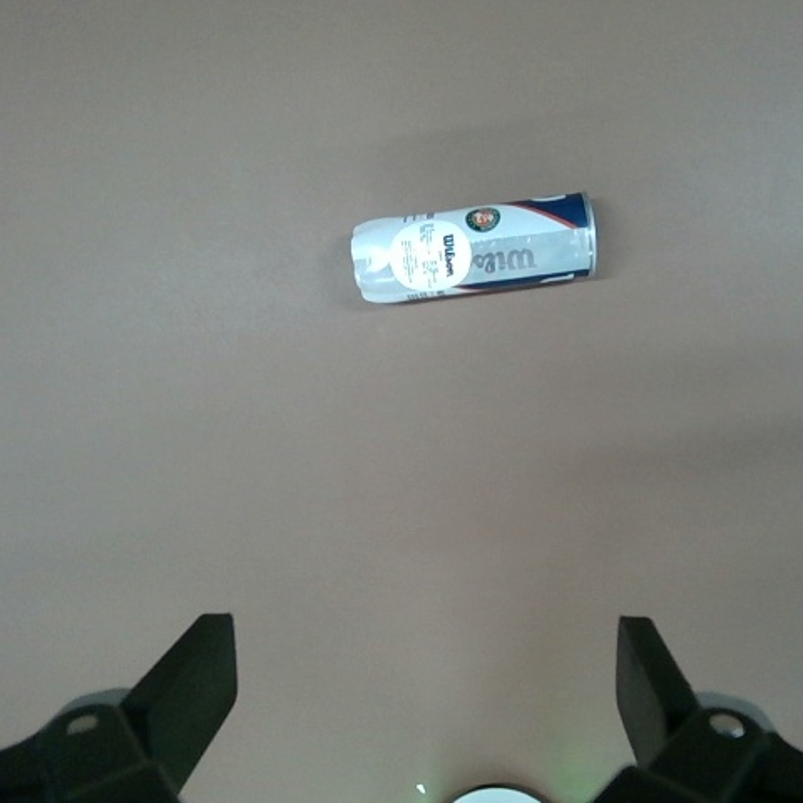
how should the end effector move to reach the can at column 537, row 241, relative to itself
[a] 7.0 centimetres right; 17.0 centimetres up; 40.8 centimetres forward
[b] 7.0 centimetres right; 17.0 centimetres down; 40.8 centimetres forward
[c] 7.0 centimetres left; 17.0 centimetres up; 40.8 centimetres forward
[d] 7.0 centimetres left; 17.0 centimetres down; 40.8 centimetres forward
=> a
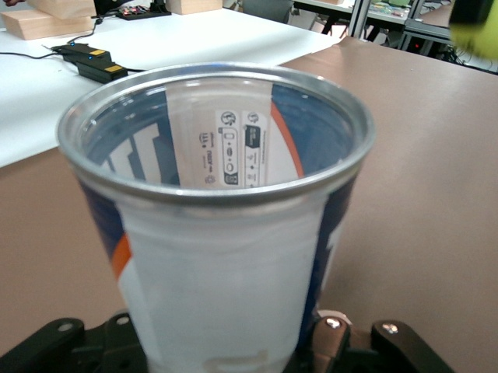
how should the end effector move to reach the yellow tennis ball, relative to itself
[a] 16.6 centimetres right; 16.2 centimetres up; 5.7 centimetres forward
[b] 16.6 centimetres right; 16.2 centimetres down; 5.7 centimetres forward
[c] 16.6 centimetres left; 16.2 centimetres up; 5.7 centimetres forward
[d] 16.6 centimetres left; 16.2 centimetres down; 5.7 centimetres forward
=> a
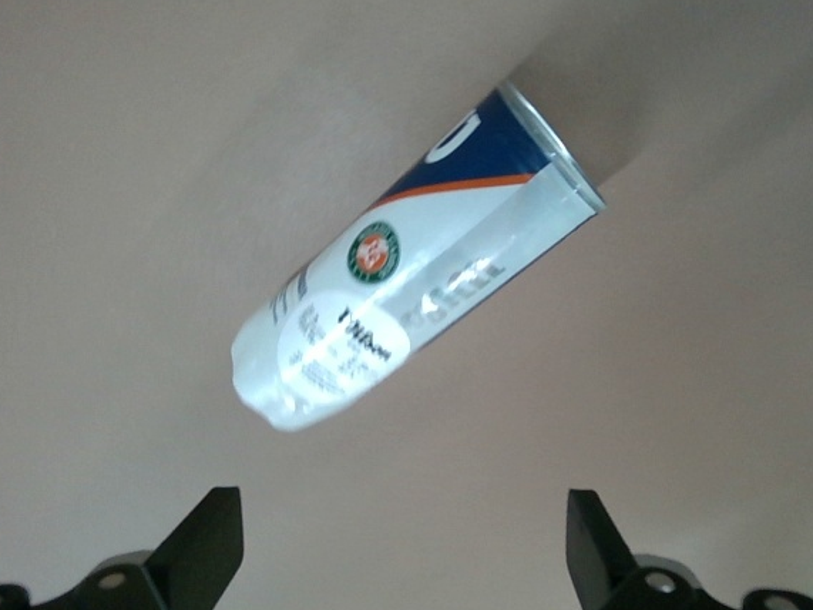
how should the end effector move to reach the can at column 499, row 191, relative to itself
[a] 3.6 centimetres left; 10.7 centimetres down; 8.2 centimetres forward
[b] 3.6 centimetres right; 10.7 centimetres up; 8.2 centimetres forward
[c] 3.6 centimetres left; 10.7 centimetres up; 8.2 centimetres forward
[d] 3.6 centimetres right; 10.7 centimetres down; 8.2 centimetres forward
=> b
